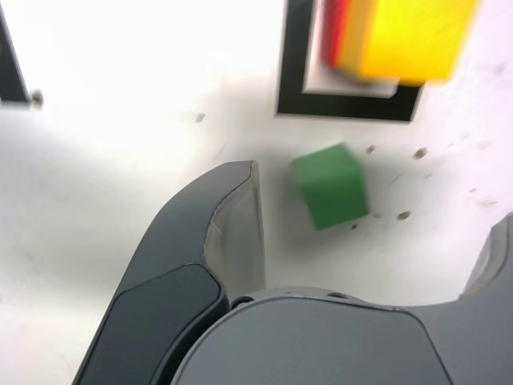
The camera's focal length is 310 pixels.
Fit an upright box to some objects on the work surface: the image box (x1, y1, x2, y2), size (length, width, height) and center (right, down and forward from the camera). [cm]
1. green cube: [293, 144, 370, 230], [4.3, 4.1, 3.7], [5.3, -0.6, 22.6] cm

